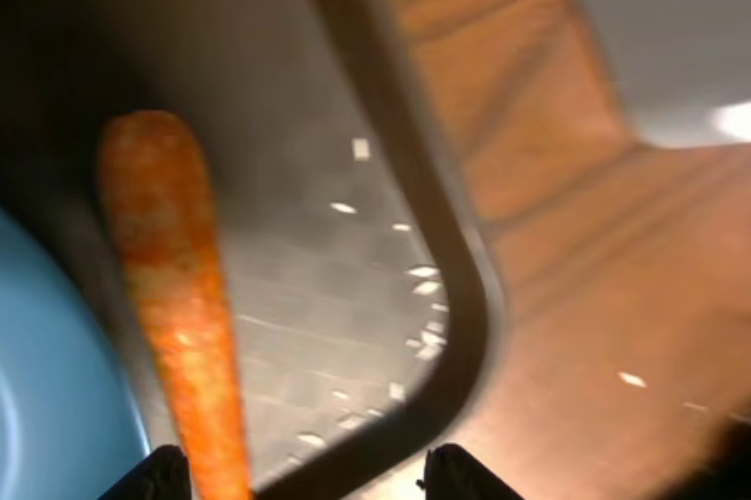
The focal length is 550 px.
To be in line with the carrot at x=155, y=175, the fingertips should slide 1.3 in left.
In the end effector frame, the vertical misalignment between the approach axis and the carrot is 1.5 in up.
